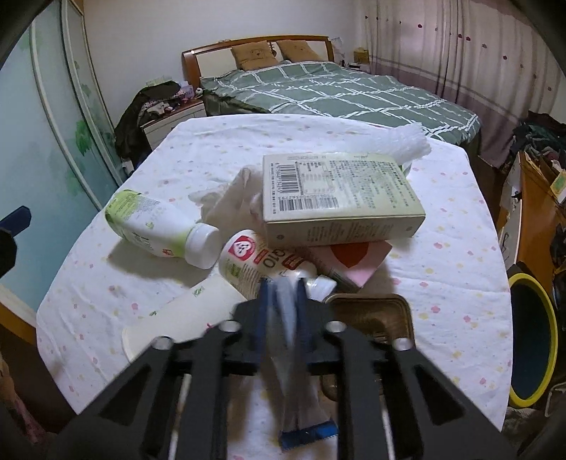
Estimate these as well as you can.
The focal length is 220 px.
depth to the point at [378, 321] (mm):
127
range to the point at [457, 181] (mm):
248
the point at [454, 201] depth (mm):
229
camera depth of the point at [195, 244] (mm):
173
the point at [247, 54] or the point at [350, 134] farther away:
point at [247, 54]
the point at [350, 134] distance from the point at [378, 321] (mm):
309
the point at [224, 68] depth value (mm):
1688
